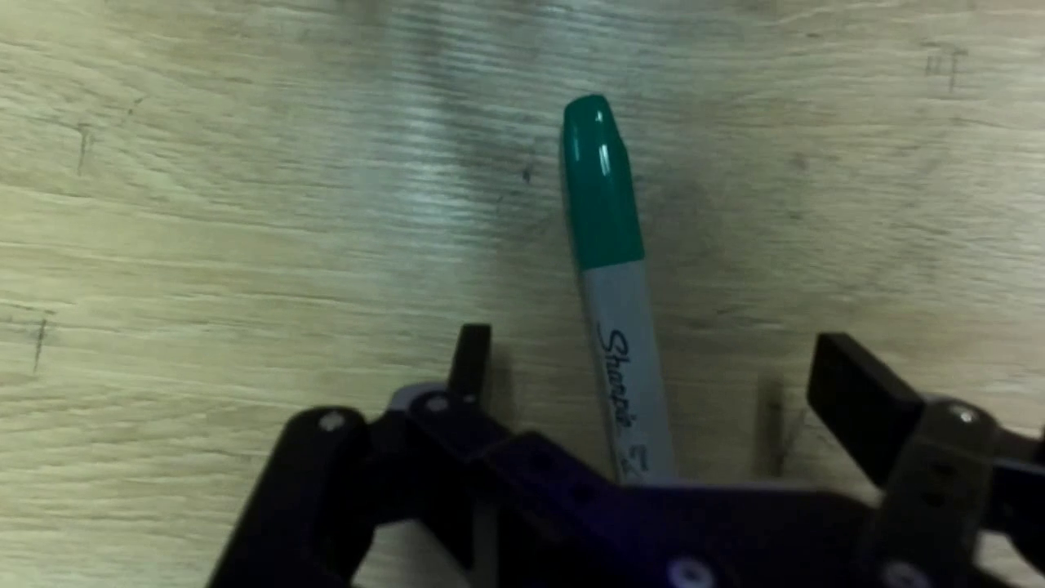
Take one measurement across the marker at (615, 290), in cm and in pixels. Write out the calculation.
Physical size: about 2.0 cm
Endpoints: (581, 296), (647, 285)
Size in the image = sqrt((647 - 581)^2 + (296 - 285)^2) = 67 px
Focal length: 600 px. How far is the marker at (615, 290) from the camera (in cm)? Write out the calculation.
Depth = focal length * physical size / size in the image = 600 * 2.0 / 67 = 17.9 cm
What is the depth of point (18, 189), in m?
0.192
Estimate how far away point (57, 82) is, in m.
0.191
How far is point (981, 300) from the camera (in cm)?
19.4
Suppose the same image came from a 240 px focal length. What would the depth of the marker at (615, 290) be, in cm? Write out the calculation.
Depth = focal length * physical size / size in the image = 240 * 2.0 / 67 = 7.2 cm
